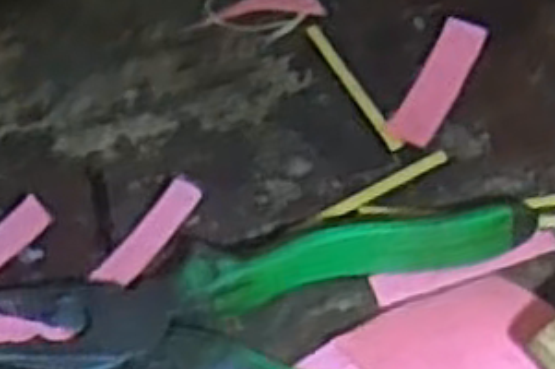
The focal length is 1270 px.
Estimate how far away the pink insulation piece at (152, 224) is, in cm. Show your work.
Endpoints: (194, 183), (108, 282)
Real size ~ 4.7 cm
Apparent size = sqrt((194 - 108)**2 + (282 - 183)**2) = 131 px
Distance from the camera = focal length * real size / apparent size = 1270 * 4.7 / 131 = 45.6 cm
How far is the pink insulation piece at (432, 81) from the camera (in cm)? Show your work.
Endpoints: (472, 22), (402, 142)
Real size ~ 5.7 cm
Apparent size = sqrt((472 - 402)**2 + (142 - 22)**2) = 139 px
Distance from the camera = focal length * real size / apparent size = 1270 * 5.7 / 139 = 52.1 cm
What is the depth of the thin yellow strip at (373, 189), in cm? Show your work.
Endpoints: (322, 219), (447, 153)
Real size ~ 5.4 cm
Apparent size = sqrt((447 - 322)**2 + (219 - 153)**2) = 141 px
Distance from the camera = focal length * real size / apparent size = 1270 * 5.4 / 141 = 48.6 cm
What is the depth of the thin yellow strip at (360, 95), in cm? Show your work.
Endpoints: (308, 23), (399, 151)
Real size ~ 6.4 cm
Apparent size = sqrt((399 - 308)**2 + (151 - 23)**2) = 157 px
Distance from the camera = focal length * real size / apparent size = 1270 * 6.4 / 157 = 51.8 cm
